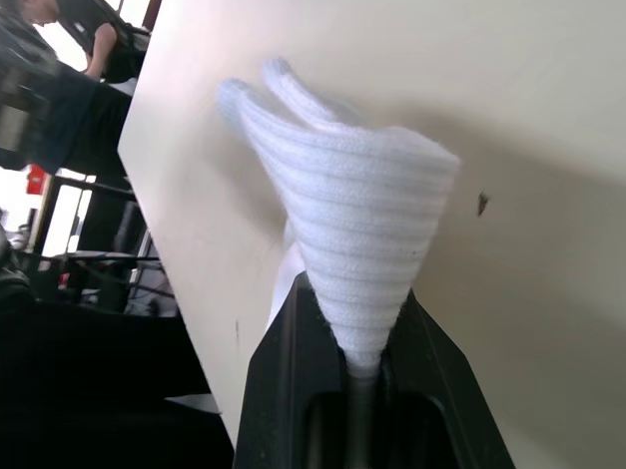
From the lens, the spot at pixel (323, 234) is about 2.4 inches away.
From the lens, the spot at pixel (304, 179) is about 2.5 inches away.
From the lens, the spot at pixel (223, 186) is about 10.8 inches away.
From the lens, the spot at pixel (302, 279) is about 2.6 inches away.
